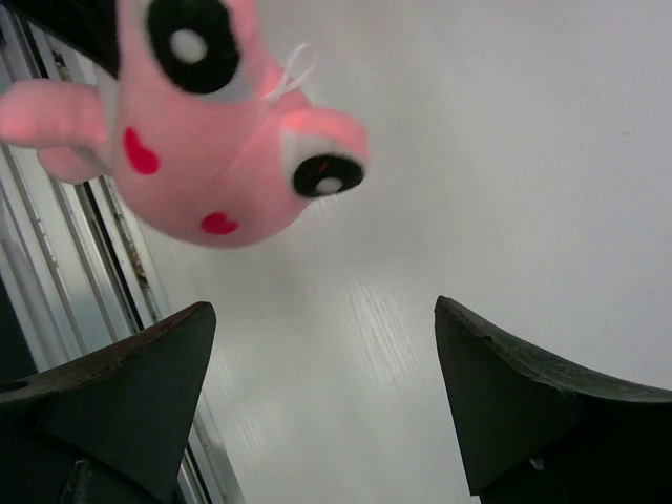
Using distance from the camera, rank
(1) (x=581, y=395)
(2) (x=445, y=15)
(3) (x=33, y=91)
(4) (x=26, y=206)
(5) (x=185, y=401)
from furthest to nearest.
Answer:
(2) (x=445, y=15) > (4) (x=26, y=206) > (3) (x=33, y=91) > (5) (x=185, y=401) > (1) (x=581, y=395)

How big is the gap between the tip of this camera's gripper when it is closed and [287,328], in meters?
0.259

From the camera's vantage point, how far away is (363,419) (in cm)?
40.3

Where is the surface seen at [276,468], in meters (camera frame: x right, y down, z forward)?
(-0.059, 0.204, 0.393)

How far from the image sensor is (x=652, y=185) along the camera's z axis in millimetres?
442

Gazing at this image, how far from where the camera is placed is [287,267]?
402 millimetres

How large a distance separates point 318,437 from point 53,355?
0.848ft

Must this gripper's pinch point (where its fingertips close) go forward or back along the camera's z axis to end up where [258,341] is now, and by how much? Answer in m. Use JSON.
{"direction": "forward", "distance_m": 0.247}

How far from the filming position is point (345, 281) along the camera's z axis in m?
0.406

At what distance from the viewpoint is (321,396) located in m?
0.400

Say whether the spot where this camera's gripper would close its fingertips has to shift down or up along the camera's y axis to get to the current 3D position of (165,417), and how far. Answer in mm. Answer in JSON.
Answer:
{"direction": "down", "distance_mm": 23}

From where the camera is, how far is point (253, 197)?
0.535ft

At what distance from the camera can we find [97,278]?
38.7cm

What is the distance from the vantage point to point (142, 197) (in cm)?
16.1

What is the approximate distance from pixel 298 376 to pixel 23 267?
0.274 metres

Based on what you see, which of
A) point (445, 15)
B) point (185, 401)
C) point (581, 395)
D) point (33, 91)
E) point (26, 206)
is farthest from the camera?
point (445, 15)

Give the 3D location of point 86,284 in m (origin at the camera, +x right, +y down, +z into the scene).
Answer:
(-0.234, 0.027, 0.382)

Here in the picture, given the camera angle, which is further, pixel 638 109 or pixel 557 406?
pixel 638 109

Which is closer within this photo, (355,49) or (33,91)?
(33,91)

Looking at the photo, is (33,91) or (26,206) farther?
(26,206)

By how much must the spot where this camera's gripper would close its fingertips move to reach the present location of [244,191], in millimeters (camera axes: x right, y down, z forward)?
(-31, -44, 11)

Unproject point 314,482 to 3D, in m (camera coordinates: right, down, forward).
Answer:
(-0.023, 0.218, 0.396)

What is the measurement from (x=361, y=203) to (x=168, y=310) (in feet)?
0.695

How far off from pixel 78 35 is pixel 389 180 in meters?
0.298

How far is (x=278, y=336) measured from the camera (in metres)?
0.398

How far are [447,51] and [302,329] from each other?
12.53 inches

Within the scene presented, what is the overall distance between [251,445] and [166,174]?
1.049 feet
